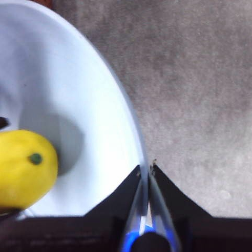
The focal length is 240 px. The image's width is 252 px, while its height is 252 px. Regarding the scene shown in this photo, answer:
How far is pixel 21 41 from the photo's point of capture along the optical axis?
0.170 metres

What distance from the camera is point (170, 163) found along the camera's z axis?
0.774ft

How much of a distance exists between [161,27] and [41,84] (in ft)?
0.395

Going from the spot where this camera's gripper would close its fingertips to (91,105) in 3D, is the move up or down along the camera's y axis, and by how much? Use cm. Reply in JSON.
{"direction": "up", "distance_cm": 4.3}

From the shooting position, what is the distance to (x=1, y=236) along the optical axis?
0.056 metres

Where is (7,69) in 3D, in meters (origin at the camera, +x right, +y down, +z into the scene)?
(-0.091, -0.044, 0.191)

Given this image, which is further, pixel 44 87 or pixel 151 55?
pixel 151 55

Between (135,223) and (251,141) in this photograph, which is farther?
(251,141)

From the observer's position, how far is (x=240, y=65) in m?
0.185

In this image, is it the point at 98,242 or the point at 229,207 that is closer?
the point at 98,242

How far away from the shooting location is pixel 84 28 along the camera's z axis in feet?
0.918

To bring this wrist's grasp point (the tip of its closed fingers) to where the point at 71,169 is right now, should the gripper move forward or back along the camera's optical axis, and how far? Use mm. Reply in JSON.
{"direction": "forward", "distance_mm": 67}

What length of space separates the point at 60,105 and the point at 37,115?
29 millimetres

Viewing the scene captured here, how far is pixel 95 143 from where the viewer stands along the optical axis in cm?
16.7

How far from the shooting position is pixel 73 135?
180mm

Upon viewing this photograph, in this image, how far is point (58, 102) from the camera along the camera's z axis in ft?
0.594

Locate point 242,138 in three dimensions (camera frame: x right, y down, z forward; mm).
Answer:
(97, 10, 191)

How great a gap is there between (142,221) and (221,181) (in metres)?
0.120

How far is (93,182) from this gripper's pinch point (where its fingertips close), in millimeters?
64

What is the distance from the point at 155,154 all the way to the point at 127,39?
12.2cm

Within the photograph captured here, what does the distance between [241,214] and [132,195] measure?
15.3cm

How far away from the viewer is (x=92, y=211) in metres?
0.084

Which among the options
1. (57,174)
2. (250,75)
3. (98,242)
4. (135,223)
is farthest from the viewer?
(57,174)

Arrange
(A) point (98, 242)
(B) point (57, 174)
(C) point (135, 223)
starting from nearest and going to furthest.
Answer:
1. (A) point (98, 242)
2. (C) point (135, 223)
3. (B) point (57, 174)

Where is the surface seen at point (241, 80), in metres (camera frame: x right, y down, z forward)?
(0.094, -0.037, 0.186)

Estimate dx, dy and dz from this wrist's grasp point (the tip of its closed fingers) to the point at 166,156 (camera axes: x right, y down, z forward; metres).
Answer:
(0.029, 0.001, 0.115)

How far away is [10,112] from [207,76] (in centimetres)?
17.1
